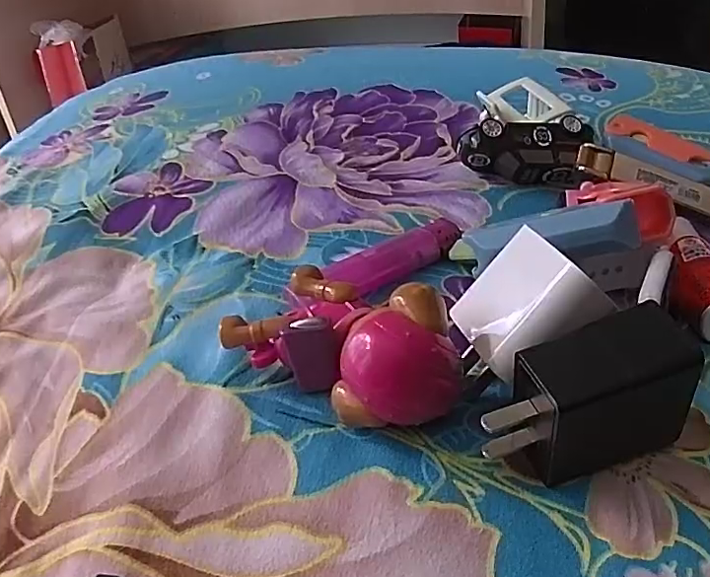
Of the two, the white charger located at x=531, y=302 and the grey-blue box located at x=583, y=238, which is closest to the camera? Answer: the white charger
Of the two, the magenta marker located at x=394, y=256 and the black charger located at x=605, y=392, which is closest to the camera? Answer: the black charger
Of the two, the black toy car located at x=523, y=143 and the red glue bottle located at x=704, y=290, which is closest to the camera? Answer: the red glue bottle
